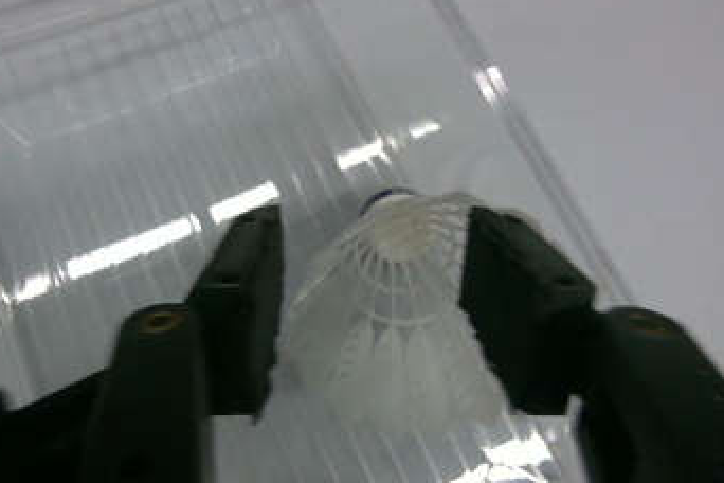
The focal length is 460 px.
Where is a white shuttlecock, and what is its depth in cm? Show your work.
Pixel: (379, 348)
Edges: (369, 210), (400, 431)
Size in the image = √((400 − 369)² + (431 − 210)²) = 223 px
Real size ≈ 7.9 cm
Depth = focal length × real size ÷ size in the image = 460 × 7.9 ÷ 223 = 16.3 cm
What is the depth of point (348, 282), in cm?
16.9
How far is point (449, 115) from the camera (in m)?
0.19
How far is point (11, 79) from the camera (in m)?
0.18
